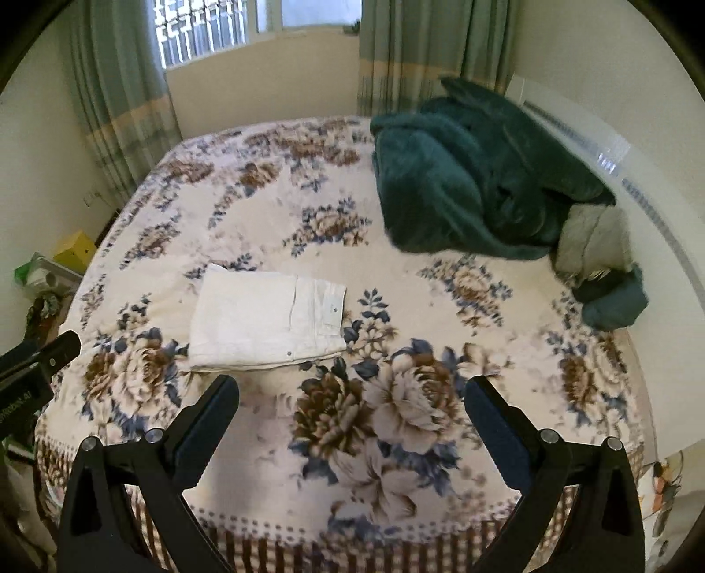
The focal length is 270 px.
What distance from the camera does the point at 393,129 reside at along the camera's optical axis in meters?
0.77

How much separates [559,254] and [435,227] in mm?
406

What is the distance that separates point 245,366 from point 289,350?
8.8 cm

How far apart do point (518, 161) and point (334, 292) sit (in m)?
0.59

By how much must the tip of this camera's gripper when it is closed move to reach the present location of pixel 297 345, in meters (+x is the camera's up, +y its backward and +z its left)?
(-0.045, -0.342, 0.097)

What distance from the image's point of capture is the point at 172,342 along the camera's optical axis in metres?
0.48

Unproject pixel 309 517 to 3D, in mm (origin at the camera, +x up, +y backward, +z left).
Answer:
(-346, -323, 66)

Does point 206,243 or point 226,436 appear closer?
point 226,436

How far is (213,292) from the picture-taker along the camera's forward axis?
517 mm

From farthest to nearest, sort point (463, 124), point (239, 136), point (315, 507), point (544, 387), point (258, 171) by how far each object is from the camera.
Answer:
1. point (239, 136)
2. point (258, 171)
3. point (463, 124)
4. point (544, 387)
5. point (315, 507)

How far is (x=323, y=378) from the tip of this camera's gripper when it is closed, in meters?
0.36

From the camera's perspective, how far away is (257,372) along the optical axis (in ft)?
1.53

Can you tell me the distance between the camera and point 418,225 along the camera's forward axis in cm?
61.3

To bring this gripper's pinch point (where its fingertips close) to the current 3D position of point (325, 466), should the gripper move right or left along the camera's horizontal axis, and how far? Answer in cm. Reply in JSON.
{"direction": "left", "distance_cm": 4.3}

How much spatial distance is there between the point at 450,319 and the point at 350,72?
144.8 centimetres

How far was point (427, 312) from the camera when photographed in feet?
1.85

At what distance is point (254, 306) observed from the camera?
507 millimetres

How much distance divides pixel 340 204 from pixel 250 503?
29.64 inches

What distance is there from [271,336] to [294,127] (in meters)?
1.12

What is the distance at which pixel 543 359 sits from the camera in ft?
1.62

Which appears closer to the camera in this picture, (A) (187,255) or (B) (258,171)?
(A) (187,255)

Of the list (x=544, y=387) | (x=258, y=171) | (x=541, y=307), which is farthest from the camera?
(x=258, y=171)

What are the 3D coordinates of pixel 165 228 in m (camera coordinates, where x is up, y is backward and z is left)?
(0.229, -0.704, 0.597)

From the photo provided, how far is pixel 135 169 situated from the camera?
128.5cm

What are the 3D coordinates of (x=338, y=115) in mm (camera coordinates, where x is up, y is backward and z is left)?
(1096, -1347, 74)

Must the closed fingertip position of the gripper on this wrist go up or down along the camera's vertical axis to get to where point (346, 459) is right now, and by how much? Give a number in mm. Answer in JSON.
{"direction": "down", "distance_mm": 225}
